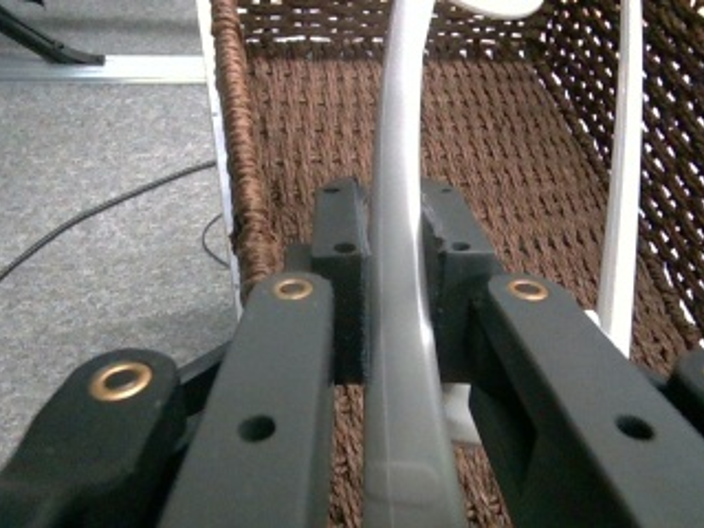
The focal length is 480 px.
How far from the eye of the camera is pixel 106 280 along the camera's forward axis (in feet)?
3.577

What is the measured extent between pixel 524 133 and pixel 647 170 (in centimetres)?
8.6

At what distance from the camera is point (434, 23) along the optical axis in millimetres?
359

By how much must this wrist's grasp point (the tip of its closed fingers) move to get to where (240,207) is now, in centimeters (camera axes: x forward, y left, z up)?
(3.2, 3.8, 1.2)

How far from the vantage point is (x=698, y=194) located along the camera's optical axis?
271 mm

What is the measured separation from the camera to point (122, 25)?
155.2 centimetres

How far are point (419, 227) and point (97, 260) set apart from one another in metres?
1.184

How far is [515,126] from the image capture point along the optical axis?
349 millimetres

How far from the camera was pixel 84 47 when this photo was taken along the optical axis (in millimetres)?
1460

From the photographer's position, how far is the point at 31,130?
4.175ft

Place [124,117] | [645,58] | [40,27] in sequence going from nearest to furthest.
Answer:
[645,58], [124,117], [40,27]

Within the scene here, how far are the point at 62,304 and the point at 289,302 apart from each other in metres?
1.146

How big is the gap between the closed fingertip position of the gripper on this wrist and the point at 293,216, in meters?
0.168

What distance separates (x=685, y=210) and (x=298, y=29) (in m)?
0.278

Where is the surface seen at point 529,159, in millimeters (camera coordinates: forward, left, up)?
(334, -124, 73)

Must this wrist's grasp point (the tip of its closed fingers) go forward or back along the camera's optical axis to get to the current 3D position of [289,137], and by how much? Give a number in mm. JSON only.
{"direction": "forward", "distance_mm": 192}

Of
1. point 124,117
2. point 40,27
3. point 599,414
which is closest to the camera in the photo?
point 599,414

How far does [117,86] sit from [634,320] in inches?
60.41

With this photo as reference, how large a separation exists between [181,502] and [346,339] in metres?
0.046

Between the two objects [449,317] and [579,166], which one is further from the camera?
[579,166]

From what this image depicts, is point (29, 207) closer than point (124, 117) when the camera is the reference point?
Yes

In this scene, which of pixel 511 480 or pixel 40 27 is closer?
pixel 511 480

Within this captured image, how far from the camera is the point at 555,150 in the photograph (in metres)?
0.345

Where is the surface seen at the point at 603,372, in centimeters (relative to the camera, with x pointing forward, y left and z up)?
(6.2, -3.3, -1.4)

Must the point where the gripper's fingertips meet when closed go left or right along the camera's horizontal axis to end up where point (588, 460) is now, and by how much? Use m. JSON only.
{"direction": "right", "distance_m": 0.020}

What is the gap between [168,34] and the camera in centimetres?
157.5

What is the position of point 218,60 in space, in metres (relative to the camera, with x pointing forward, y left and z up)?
(0.174, 0.048, 0.074)
